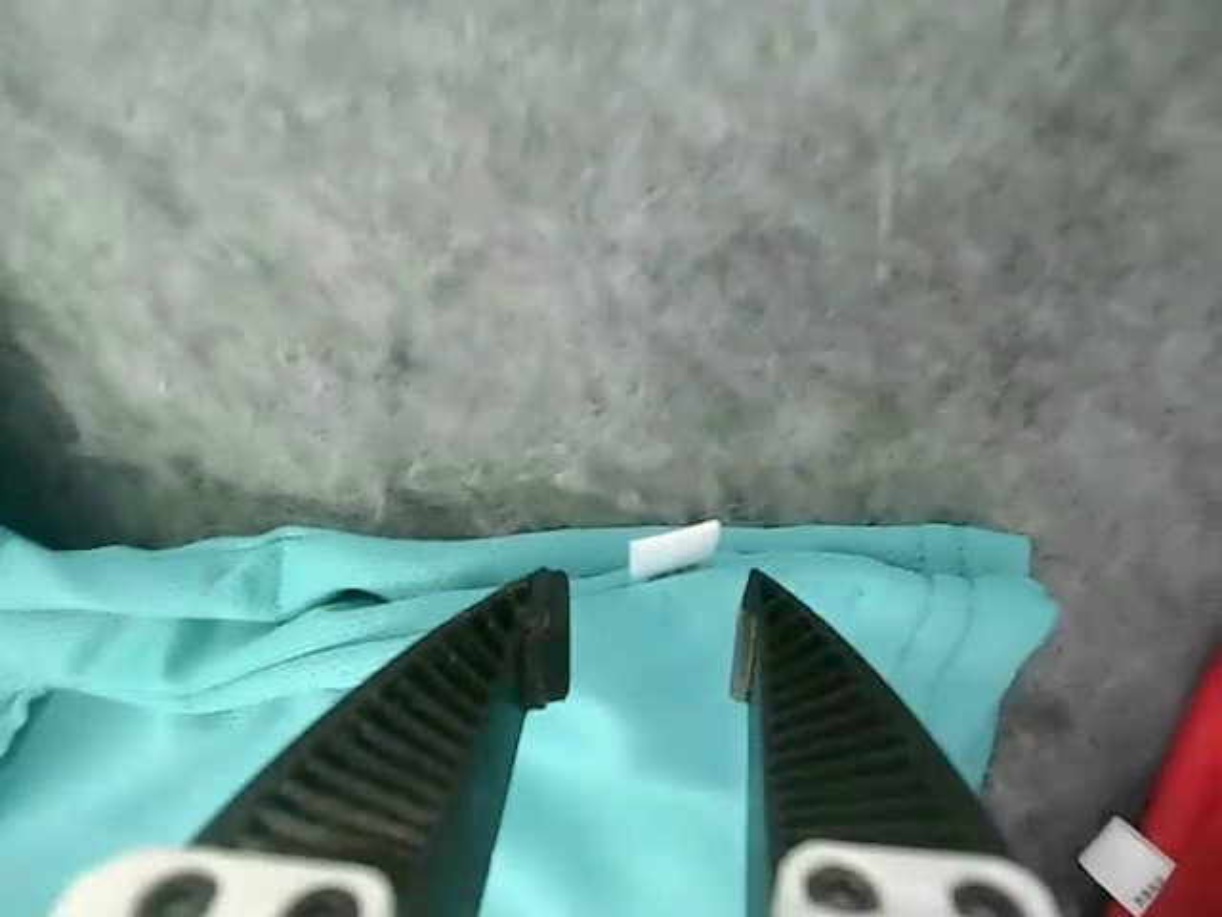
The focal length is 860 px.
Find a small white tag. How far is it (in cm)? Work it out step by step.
Position in the image: (674, 551)
Edges: (629, 563), (718, 539)
Size in the image = sqrt((718 - 629)**2 + (563 - 539)**2) = 92 px
Actual size ~ 1.6 cm
Distance = focal length * actual size / size in the image = 860 * 1.6 / 92 = 15.0 cm
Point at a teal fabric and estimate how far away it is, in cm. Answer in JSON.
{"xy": [896, 612], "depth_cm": 14.8}
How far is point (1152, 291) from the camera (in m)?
0.136
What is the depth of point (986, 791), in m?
0.184
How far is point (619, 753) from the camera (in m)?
0.165
